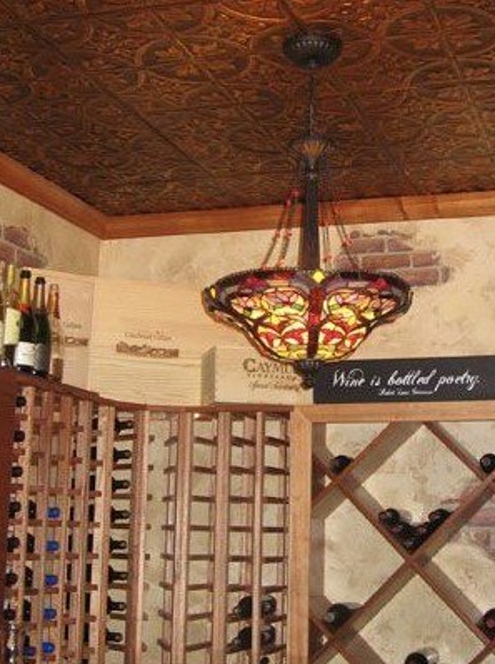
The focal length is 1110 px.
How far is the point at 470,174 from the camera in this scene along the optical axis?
4.60 metres

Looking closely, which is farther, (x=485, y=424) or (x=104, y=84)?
(x=485, y=424)

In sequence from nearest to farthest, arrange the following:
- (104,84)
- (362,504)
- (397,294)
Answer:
(397,294), (104,84), (362,504)

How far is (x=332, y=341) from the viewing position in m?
3.22

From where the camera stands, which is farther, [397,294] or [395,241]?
[395,241]

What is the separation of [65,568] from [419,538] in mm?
1452

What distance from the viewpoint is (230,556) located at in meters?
4.81

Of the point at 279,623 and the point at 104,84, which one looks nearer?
the point at 104,84

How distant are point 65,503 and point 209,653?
3.41 feet

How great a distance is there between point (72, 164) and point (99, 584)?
171 centimetres

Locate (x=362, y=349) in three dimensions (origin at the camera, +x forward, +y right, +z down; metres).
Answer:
(4.98, 0.52, 0.08)

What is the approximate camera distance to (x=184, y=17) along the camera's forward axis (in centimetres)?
323

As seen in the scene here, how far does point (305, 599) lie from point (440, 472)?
796 millimetres

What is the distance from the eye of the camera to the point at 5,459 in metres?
3.88

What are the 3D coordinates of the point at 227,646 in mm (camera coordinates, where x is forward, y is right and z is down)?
(4687, -81, 1302)

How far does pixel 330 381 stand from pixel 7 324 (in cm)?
149

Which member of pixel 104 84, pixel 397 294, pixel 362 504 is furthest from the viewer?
pixel 362 504

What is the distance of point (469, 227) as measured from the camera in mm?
4891

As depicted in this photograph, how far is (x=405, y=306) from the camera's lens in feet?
10.4

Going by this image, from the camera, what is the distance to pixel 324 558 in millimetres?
4935

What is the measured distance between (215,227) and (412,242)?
95cm

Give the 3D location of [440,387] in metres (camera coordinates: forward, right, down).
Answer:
(4.71, 0.82, 0.24)

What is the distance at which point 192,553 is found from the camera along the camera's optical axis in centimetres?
505
